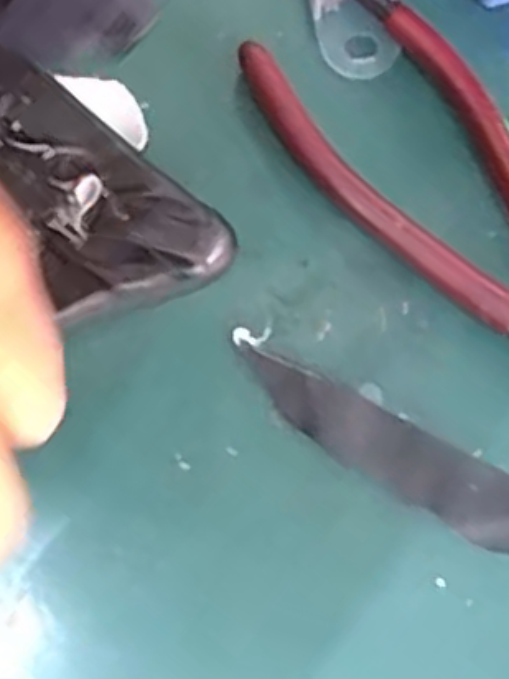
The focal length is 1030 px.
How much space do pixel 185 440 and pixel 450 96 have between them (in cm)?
11.7

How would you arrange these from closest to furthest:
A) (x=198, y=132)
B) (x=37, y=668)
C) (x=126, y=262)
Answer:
(x=126, y=262) → (x=37, y=668) → (x=198, y=132)

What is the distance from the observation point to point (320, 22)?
0.939 feet

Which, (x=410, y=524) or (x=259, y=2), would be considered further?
(x=259, y=2)

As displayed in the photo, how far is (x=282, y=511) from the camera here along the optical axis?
10.36 inches

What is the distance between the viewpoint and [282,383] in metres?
0.27

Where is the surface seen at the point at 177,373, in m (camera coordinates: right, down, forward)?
(-0.020, 0.009, 0.266)

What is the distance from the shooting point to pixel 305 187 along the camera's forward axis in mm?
280

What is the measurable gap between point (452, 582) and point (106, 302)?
113 millimetres

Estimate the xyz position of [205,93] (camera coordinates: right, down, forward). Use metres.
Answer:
(-0.014, -0.069, 0.282)

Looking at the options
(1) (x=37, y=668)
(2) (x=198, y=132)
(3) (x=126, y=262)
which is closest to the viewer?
(3) (x=126, y=262)

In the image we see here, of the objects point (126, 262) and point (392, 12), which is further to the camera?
point (392, 12)

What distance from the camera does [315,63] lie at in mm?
288

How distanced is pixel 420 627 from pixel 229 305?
92 mm

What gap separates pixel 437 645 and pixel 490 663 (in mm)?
13

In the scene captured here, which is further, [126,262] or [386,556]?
[386,556]

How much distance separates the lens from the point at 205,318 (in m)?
0.27

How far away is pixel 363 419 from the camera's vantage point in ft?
0.88

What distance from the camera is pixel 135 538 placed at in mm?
260

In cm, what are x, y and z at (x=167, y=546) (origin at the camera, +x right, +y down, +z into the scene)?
(-2.2, 5.1, 26.0)

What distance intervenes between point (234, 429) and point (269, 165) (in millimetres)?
72

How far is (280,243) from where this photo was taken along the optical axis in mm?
275

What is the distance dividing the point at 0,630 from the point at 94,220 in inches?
4.06
